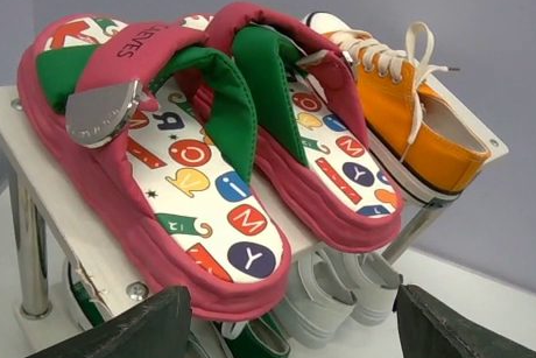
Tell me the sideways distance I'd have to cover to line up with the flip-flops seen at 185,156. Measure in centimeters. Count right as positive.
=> -6.9
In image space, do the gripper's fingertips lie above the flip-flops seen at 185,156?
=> no
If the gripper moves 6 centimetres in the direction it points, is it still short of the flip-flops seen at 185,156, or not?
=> yes
